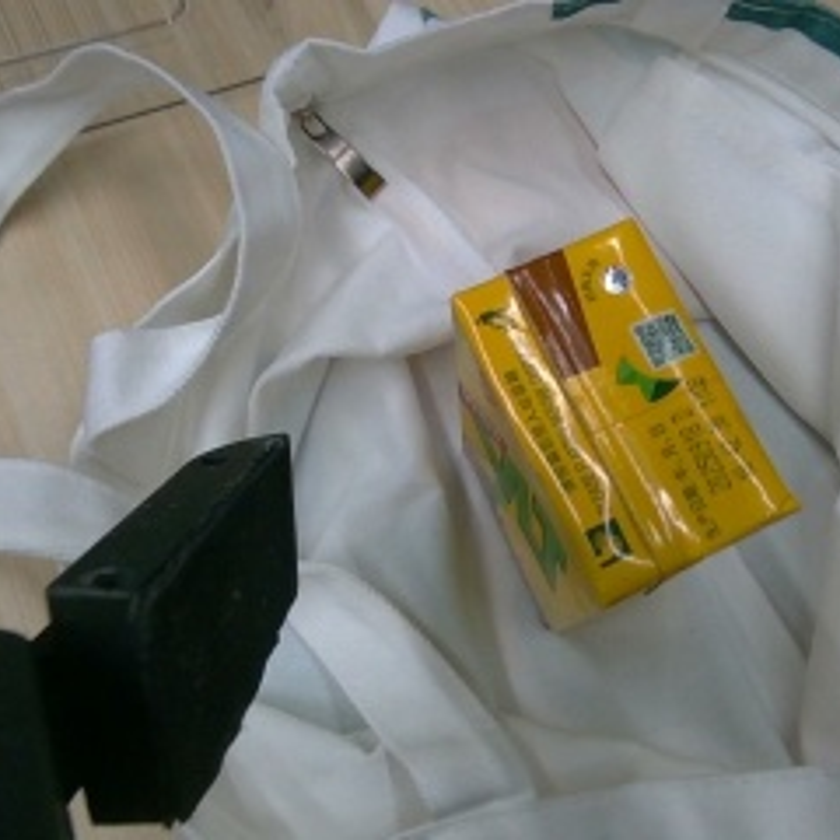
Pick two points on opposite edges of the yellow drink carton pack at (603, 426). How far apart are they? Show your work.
Real span ≈ 6.3 cm
Endpoints: (523, 264), (676, 571)
Span in pixels = sqrt((676 - 523)^2 + (571 - 264)^2) = 343 px
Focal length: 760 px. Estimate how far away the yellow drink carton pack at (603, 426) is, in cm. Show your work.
Distance from the camera = focal length * real span / span in pixels = 760 * 6.3 / 343 = 14.0 cm
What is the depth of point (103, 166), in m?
0.259
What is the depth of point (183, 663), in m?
0.069
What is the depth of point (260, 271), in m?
0.193
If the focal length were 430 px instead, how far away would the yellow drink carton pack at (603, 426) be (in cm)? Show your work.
Distance from the camera = focal length * real span / span in pixels = 430 * 6.3 / 343 = 7.9 cm
